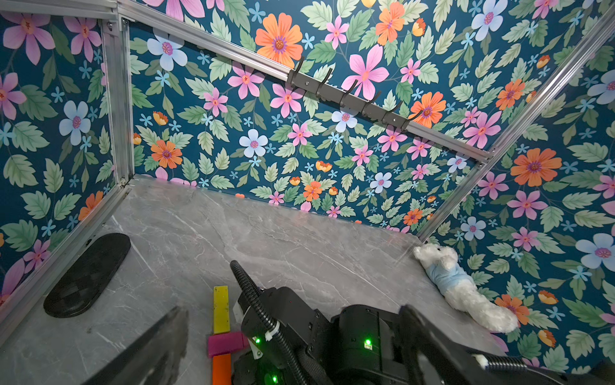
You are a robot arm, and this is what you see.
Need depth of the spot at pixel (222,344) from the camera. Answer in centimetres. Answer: Close to 38.3 cm.
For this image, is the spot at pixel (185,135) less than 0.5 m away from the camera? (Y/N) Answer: N.
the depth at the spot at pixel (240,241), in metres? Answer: Maybe 0.593 m.
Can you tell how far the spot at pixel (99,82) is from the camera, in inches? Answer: Estimated at 19.0 in.
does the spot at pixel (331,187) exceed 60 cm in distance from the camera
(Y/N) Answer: Y.
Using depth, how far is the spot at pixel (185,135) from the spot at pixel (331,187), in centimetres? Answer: Around 50.1 cm.
